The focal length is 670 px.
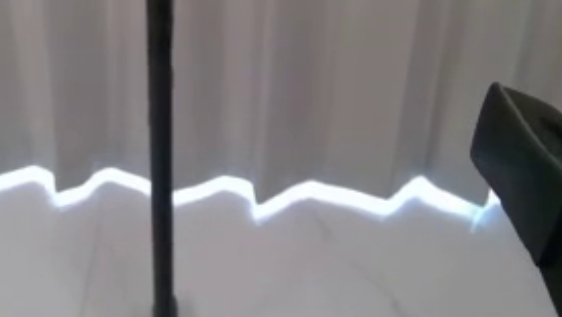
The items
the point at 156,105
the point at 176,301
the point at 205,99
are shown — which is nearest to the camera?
the point at 156,105

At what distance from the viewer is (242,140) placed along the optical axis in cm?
133.7

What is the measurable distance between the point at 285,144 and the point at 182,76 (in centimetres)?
24.8

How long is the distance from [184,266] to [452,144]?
1.953 feet

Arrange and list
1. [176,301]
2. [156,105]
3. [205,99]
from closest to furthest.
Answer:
[156,105] → [176,301] → [205,99]

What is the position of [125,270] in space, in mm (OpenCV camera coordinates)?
(-270, 195, 1131)

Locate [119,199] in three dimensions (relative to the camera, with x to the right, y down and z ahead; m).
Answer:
(-0.317, 0.081, 1.272)

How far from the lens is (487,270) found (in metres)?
1.237

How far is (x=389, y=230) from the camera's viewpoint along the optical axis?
1.297 metres

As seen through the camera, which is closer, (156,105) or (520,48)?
(156,105)

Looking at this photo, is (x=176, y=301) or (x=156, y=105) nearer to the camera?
(x=156, y=105)

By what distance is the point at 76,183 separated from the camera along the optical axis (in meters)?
1.291

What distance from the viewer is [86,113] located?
4.122 ft

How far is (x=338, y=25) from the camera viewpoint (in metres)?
1.254

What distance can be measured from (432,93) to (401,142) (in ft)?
0.369

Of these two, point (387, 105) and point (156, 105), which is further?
point (387, 105)

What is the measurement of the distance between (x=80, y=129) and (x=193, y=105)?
0.226m

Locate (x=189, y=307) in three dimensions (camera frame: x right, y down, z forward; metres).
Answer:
(-0.153, 0.242, 1.081)

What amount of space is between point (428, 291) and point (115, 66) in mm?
680

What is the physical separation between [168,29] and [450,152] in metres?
0.911

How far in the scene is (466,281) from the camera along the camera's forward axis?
1.212 metres

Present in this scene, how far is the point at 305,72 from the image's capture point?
1.288 metres

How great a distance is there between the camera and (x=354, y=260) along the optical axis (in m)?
1.220
